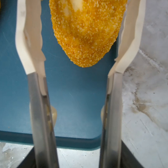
> How far up or down in the gripper frame must the TCP shift to be aligned with the big seeded oval loaf at (88, 21)? (in millimetres)
For the arm to point straight at the big seeded oval loaf at (88, 21), its up/down shift in the gripper's own frame is 84 mm up.
> Side offset from my fingertips to the big seeded oval loaf at (88, 21)? (in millimetres)
Relative to the jaws, the side-to-side position of the big seeded oval loaf at (88, 21) is 11 mm to the right.
> How far from the camera would you say the big seeded oval loaf at (88, 21) is? (in millimetres)
The camera is separated from the big seeded oval loaf at (88, 21) by 112 mm.
